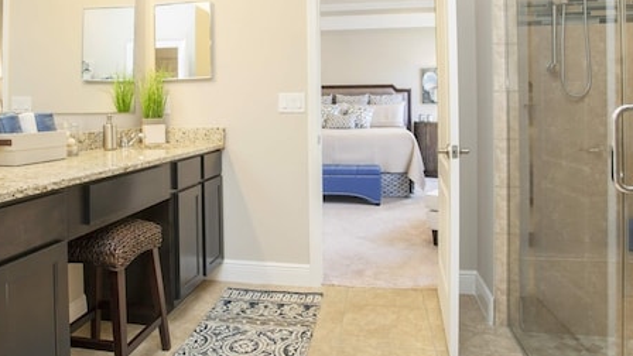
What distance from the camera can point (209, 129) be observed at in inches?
113

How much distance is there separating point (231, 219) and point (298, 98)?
2.99 ft

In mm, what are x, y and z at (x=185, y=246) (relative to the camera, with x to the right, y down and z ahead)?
(-702, 364, 2377)

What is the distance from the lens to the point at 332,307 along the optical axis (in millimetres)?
2576

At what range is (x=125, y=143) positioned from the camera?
2605 mm

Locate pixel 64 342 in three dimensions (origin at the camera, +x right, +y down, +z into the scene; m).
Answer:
(-0.81, 0.53, 1.42)

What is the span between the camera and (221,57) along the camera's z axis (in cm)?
284

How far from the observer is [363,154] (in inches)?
214

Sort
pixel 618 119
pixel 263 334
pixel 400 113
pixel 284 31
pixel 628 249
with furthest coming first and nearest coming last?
1. pixel 400 113
2. pixel 284 31
3. pixel 263 334
4. pixel 628 249
5. pixel 618 119

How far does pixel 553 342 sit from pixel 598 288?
296mm

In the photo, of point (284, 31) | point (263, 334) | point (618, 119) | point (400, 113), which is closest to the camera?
point (618, 119)

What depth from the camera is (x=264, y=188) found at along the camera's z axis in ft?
9.47

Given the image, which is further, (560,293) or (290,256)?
(290,256)

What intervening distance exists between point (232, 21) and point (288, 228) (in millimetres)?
1380

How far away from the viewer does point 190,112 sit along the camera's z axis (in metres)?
2.90

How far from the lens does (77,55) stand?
7.50 feet

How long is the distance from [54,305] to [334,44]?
23.4 feet

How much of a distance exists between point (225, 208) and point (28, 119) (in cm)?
134

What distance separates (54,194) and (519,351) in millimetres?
2028

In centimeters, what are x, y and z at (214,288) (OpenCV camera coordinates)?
(-65, 69, 282)

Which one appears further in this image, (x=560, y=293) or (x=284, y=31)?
(x=284, y=31)

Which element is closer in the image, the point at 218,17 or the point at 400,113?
the point at 218,17

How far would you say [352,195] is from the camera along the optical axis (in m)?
5.35
